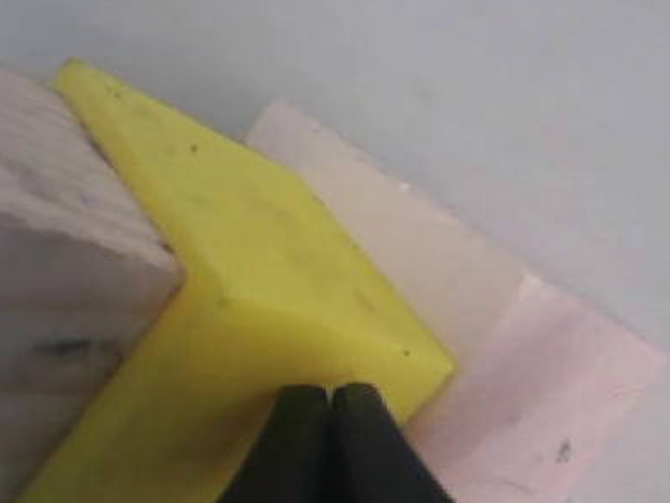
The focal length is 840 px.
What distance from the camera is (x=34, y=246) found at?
0.306 feet

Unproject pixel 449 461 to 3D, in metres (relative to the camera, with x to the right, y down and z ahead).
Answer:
(0.021, 0.039, 0.158)

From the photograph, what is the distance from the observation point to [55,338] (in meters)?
0.102

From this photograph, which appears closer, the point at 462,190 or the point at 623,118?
the point at 623,118

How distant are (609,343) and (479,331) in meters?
0.044

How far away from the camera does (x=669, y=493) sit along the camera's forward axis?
0.651 ft

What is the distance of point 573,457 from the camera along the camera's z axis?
19.7cm

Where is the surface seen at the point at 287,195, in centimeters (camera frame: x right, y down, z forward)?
(-0.9, -1.1, 16.2)

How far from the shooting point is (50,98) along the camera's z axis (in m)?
0.131

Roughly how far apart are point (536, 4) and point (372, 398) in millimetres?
182

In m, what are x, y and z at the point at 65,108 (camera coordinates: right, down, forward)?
(-0.042, -0.023, 0.131)

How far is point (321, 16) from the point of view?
1.023ft

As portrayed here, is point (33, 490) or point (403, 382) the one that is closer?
point (33, 490)

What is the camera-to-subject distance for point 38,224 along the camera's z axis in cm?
9.2

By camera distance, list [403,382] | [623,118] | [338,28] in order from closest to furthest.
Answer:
[403,382] < [623,118] < [338,28]

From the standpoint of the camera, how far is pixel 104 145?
0.126 metres

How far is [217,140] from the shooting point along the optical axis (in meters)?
0.160

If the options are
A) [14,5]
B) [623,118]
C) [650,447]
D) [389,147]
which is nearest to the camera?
[650,447]

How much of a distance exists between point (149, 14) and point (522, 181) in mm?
216

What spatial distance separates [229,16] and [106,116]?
0.230 metres

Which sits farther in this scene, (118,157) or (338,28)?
(338,28)

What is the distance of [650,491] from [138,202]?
145 mm

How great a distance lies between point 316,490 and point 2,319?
0.040 m
